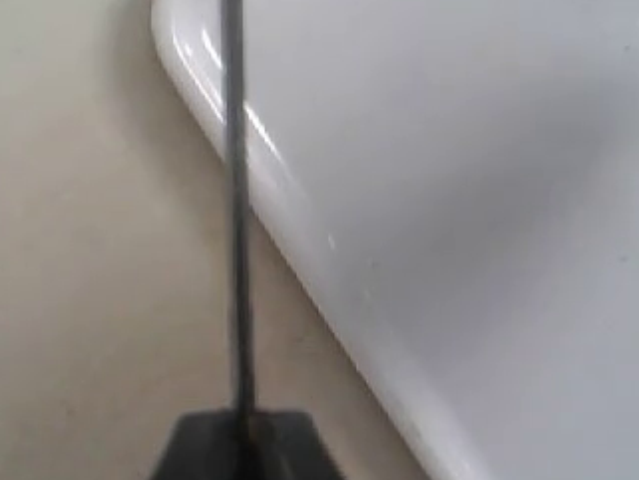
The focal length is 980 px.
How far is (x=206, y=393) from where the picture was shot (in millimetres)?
304

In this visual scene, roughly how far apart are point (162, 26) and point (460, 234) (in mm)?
116

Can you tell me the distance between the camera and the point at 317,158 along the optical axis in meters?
0.311

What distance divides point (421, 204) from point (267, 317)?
6.1cm

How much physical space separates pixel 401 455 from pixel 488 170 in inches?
3.77

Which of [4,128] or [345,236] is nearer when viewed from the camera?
[4,128]

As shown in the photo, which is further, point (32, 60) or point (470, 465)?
point (470, 465)

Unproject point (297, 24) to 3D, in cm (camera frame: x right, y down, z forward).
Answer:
(-0.7, -6.8, 31.0)

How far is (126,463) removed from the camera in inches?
11.72

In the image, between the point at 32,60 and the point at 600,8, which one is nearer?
the point at 32,60

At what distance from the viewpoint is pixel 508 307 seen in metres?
0.325

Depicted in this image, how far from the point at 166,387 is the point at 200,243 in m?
0.046

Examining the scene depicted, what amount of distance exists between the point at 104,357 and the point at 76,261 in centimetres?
3.1

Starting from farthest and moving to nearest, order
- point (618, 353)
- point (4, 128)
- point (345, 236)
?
point (618, 353) > point (345, 236) > point (4, 128)

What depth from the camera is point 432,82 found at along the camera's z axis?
320 millimetres

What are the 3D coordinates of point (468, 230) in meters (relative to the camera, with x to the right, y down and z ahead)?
(0.048, -0.003, 0.323)

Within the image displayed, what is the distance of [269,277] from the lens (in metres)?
0.309

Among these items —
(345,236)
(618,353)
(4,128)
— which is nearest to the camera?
(4,128)

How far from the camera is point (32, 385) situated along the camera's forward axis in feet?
0.956

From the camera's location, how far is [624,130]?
0.336 meters

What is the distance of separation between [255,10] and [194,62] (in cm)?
2.7

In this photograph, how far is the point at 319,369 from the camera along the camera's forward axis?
0.312 m

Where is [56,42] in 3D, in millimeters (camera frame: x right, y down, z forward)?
(-81, -61, 295)
